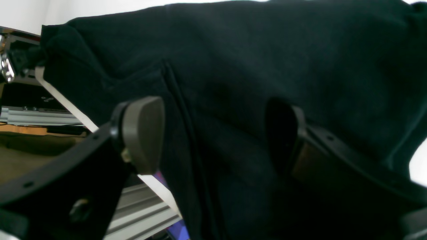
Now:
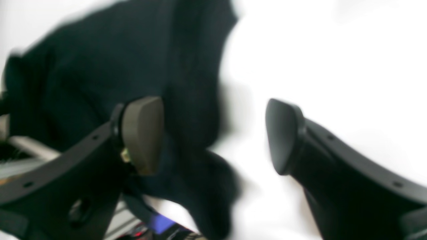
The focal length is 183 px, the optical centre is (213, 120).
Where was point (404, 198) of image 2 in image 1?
on the gripper
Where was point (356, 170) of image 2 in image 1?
on the gripper
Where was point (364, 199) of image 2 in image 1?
on the gripper
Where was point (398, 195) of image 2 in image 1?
on the gripper
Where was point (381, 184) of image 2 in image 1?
on the gripper
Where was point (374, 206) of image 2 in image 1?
on the gripper
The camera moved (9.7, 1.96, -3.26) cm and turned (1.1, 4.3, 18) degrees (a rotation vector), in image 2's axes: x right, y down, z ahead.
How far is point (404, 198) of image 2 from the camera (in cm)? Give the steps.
In image 1: it moves with the camera, so can't triangulate
Estimated depth ≈ 4.5 cm
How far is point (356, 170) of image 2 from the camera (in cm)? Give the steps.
In image 1: it moves with the camera, so can't triangulate
Estimated depth ≈ 5.4 cm
